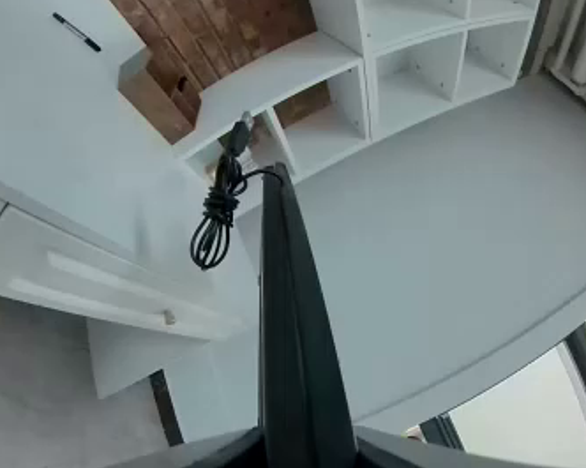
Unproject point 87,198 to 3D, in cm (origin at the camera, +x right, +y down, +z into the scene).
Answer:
(-23.7, -5.2, 27.2)

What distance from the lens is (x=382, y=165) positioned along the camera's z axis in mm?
1192

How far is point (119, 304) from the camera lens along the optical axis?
0.375m

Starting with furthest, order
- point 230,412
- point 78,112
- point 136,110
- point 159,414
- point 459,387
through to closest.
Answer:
point 159,414, point 230,412, point 459,387, point 136,110, point 78,112

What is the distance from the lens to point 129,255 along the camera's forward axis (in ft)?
1.015

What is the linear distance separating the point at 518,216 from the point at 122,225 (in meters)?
1.286

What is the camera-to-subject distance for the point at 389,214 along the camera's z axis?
1073 millimetres

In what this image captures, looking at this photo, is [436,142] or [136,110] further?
[436,142]

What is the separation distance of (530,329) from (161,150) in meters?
1.281

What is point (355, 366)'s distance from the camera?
85.0 cm

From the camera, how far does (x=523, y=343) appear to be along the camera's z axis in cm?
72.8

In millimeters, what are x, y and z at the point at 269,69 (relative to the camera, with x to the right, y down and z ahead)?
(-61, -442, 689)

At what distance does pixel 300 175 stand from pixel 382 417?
863mm

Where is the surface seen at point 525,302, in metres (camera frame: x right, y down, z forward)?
(0.857, 0.207, 0.780)

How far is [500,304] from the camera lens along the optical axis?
80.5 cm

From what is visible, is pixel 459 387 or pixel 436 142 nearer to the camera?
pixel 459 387

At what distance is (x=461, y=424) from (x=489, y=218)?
3.190 ft

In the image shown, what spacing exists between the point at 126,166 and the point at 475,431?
5.405 feet

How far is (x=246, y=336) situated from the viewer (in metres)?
1.019

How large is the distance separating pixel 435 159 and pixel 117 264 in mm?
1244

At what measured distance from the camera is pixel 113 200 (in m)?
0.324

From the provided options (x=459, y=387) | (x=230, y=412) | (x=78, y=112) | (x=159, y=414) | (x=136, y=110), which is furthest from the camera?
(x=159, y=414)
